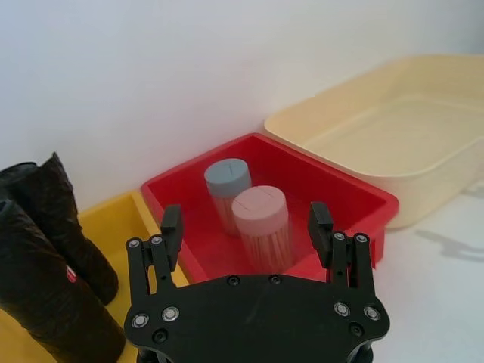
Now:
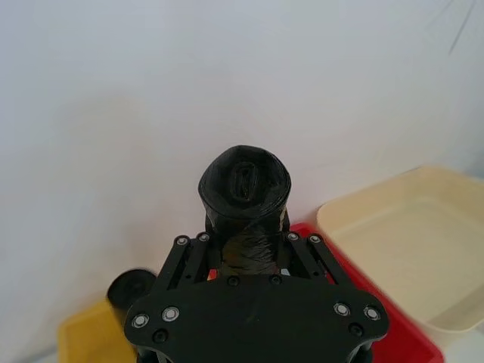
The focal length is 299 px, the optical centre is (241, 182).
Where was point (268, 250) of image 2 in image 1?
moved
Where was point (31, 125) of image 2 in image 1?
out of view
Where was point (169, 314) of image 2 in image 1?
on the gripper
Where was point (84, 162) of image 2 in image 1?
out of view
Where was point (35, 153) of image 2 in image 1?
out of view
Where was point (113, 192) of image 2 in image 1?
out of view
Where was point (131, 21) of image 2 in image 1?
out of view
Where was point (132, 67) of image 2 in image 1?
out of view
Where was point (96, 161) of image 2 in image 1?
out of view
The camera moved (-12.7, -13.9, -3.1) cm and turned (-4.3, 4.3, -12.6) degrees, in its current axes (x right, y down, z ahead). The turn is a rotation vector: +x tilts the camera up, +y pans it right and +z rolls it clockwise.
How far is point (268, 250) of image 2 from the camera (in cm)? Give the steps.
In image 1: it moved, so can't triangulate
Estimated depth: about 15.5 cm
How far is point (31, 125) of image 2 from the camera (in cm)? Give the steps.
In image 1: out of view, so can't triangulate
Estimated depth: about 23.7 cm
